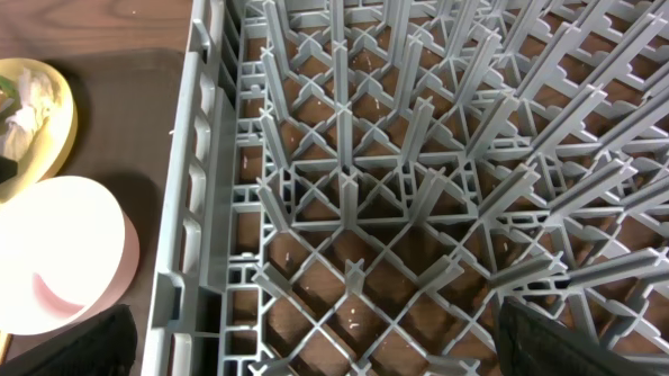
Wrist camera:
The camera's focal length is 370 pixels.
Do I correct left or right to get aligned with the pinkish-white bowl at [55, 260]? Answer in a sentence.
=> The side of the gripper that the pinkish-white bowl is on is the left.
Tool tip moves 0.28 m along its heading. Still short of the pinkish-white bowl afterwards?
=> no
